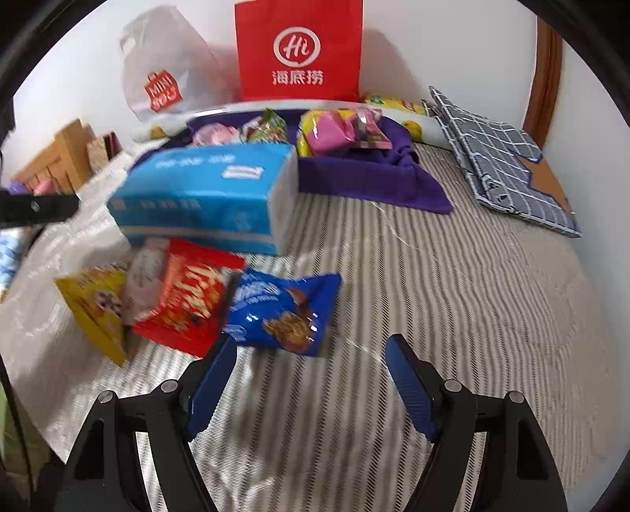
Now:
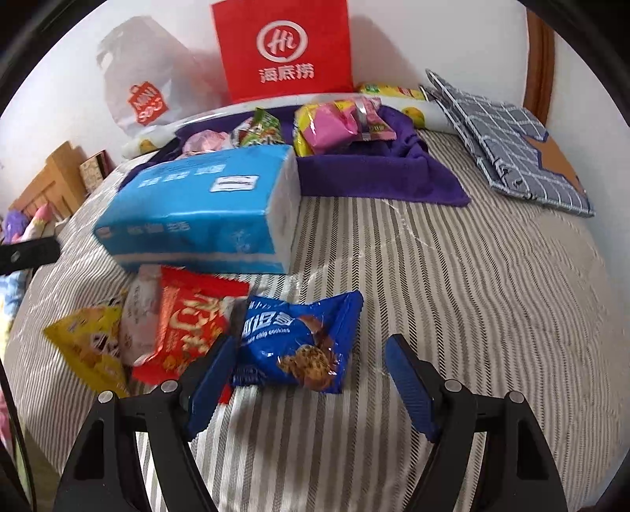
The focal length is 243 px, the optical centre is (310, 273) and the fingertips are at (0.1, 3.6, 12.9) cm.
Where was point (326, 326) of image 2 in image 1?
[308, 299]
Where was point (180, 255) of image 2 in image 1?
[187, 230]
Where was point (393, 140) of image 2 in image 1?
[388, 150]
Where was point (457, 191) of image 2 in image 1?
[442, 200]
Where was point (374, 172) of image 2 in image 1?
[366, 176]
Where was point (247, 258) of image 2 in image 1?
[247, 237]
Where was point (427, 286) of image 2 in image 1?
[402, 277]
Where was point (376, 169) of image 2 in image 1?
[368, 174]
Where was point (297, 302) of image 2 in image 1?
[286, 278]
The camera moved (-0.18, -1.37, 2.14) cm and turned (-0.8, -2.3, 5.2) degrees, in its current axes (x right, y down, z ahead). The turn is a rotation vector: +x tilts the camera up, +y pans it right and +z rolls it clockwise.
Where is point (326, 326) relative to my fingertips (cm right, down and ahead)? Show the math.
In image 1: (308, 299)
Lens distortion: small
Corrected for the turn = (308, 299) rotated by (0.8, 2.3, -5.2) degrees = (320, 295)
Disparity in y = 295 - 326 = -31 px
Pixels from centre = 295 - 273 = 22 px
Depth = (focal length * move down - pixels from centre * move ahead) / disparity = (243 * (-1.37) - 22 * 2.14) / (-31) = (-332.91 - 47.08) / (-31) = -379.99 / (-31) = 12.3 cm
Right of the camera = (x - centre x) * depth / focal length = (326 - 310) * 12.3 / 243 = 0.8 cm
Down from the camera = (y - centre y) * depth / focal length = (326 - 273) * 12.3 / 243 = 2.7 cm
From the fingertips = (right, down, depth) - fingertips = (0.8, 2.7, 12.3) - (0.1, 3.6, 12.9) = (0.7, -0.9, -0.6) cm
If I closed now, would that point be between the fingertips? maybe
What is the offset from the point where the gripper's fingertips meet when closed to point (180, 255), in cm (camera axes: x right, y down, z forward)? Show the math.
In image 1: (187, 230)
Lens distortion: too large to triangulate
Depth ~ 14.5 cm
Right of the camera ~ -8.6 cm
Down from the camera ~ -1.2 cm
From the fingertips = (right, down, depth) - fingertips = (-8.6, -1.2, 14.5) - (0.1, 3.6, 12.9) = (-8.7, -4.8, 1.6) cm
If I closed now, would that point be between the fingertips? no
